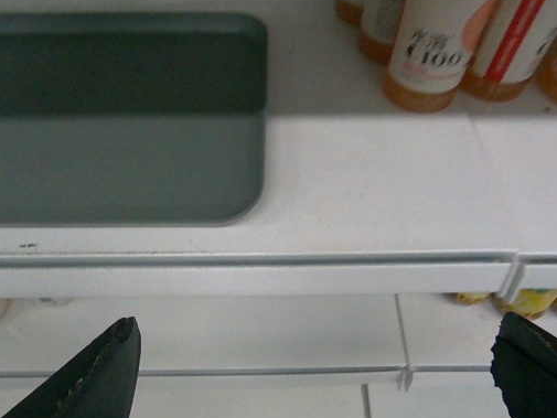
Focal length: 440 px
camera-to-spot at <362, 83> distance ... 0.409m
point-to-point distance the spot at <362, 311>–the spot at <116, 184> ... 0.382m
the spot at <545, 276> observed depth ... 0.312m
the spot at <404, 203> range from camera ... 0.325m
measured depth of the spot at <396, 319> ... 0.579m
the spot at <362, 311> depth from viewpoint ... 0.586m
